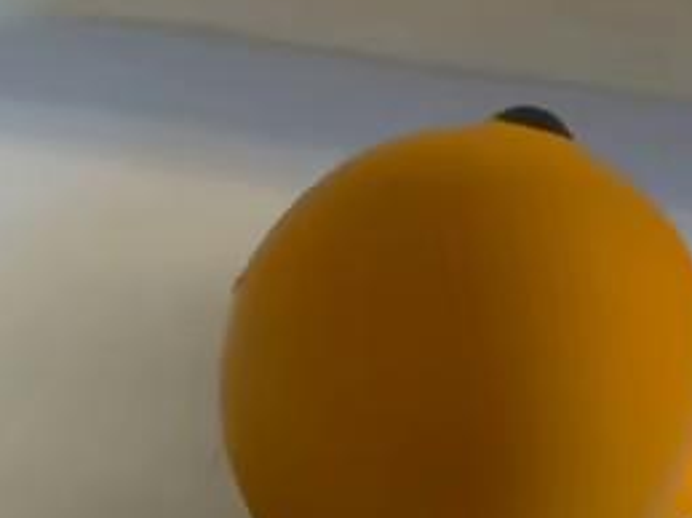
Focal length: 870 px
The nearer to the camera, of the orange plush toy seen at [474, 433] and the surface at [121, 423], is the orange plush toy seen at [474, 433].
The surface at [602, 60] has a depth from the camera of 25.8 centimetres.
The surface at [396, 105] appears at a camera distance of 27.2 centimetres.
From the lens, the surface at [372, 113] is about 27.1 centimetres away.
